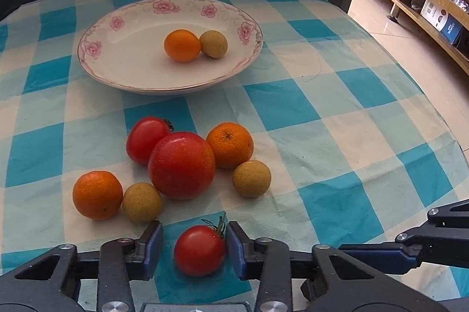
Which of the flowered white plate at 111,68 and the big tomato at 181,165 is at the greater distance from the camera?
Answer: flowered white plate
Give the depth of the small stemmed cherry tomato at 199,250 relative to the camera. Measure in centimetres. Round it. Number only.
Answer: 14
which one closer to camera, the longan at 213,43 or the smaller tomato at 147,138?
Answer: smaller tomato
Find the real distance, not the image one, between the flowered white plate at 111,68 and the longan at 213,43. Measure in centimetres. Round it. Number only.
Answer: 10
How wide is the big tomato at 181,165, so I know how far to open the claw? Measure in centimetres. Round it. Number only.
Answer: 4
